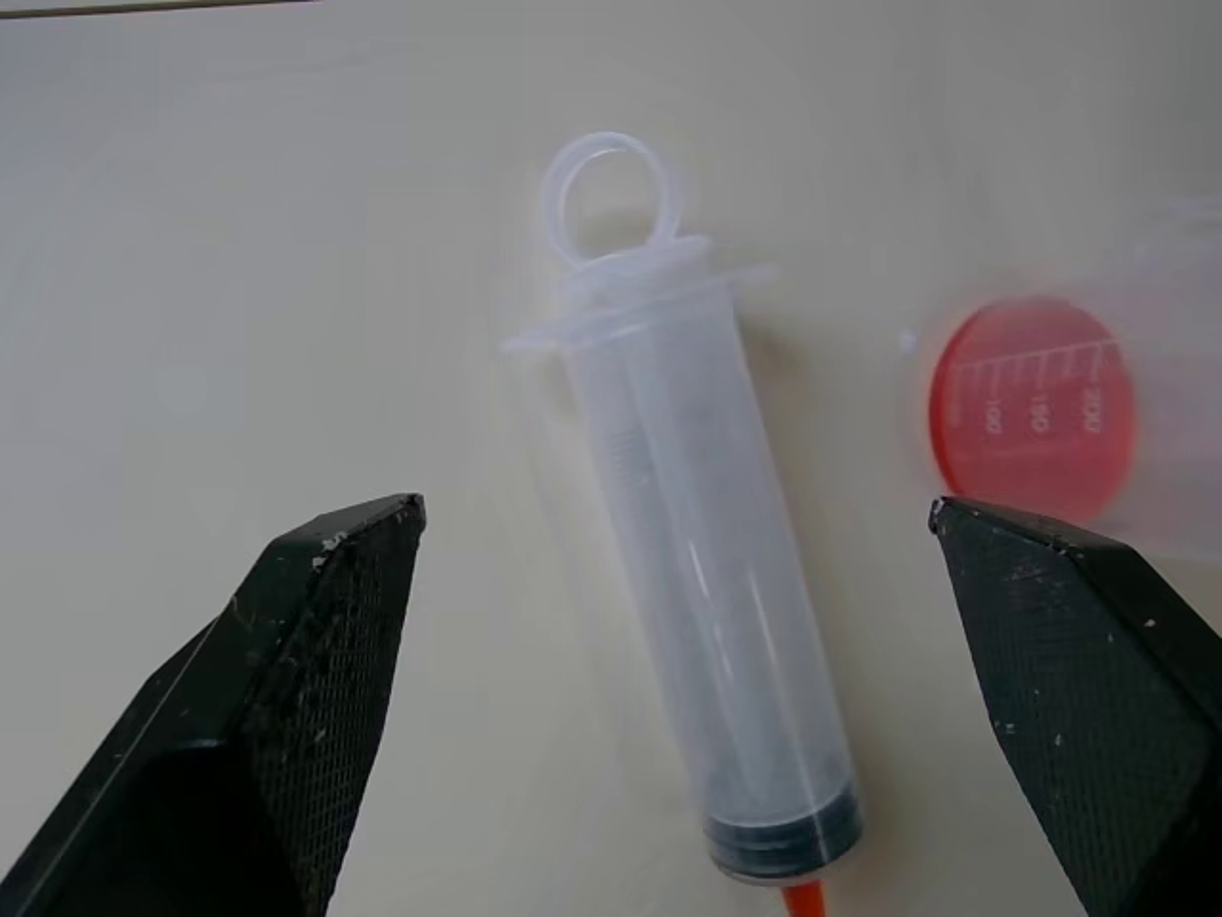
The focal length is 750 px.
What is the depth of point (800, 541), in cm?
18.0
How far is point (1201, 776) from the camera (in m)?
0.057
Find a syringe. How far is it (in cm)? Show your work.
Location: (688, 614)
Opposite edges: (562, 149), (847, 849)
Size in the image = √((847 - 562)² + (849 - 149)²) = 756 px
Physical size ≈ 16.8 cm
Distance = focal length · physical size / size in the image = 750 · 16.8 / 756 = 16.7 cm
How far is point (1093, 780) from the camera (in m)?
0.068
